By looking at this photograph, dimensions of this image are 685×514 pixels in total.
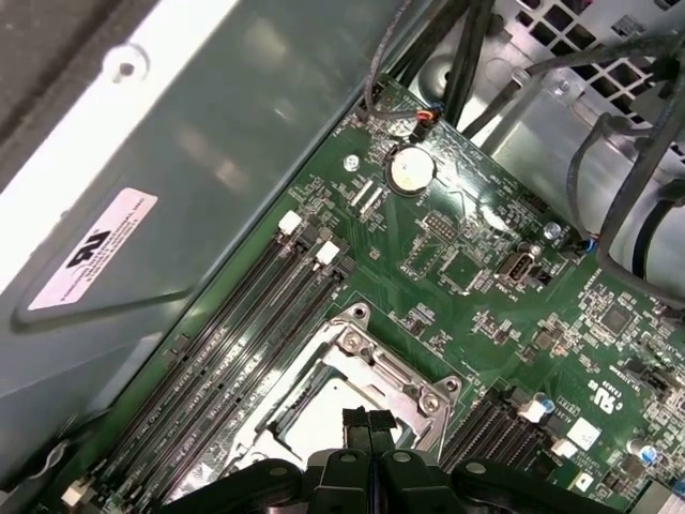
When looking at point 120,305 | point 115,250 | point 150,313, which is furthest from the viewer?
point 150,313

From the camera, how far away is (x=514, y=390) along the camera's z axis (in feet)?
0.603

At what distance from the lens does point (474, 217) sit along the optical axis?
0.201 m

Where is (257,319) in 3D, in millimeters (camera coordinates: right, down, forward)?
(-39, 26, 195)

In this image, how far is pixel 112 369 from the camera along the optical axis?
179mm

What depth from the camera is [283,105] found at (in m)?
0.125

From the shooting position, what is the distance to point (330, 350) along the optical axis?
19.2cm

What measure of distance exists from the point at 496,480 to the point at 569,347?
12.8 cm

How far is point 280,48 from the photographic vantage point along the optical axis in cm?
9.6

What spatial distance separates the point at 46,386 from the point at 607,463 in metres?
0.240

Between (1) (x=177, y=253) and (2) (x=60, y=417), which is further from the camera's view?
(2) (x=60, y=417)

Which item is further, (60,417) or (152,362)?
(152,362)

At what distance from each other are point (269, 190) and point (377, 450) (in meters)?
0.116

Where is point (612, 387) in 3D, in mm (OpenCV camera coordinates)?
(131, 60, 204)

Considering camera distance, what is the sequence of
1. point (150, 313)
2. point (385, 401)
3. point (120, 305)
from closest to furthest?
point (120, 305) → point (150, 313) → point (385, 401)

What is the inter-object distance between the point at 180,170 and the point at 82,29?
4.9cm

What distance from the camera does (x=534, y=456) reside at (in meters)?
0.196

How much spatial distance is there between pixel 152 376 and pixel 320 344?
7.9 cm

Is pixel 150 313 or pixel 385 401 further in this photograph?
pixel 385 401

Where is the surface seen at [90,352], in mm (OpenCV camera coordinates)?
(-76, 27, 126)

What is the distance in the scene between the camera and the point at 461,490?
0.334 feet

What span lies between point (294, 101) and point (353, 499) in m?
0.111

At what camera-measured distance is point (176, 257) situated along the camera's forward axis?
0.136 m
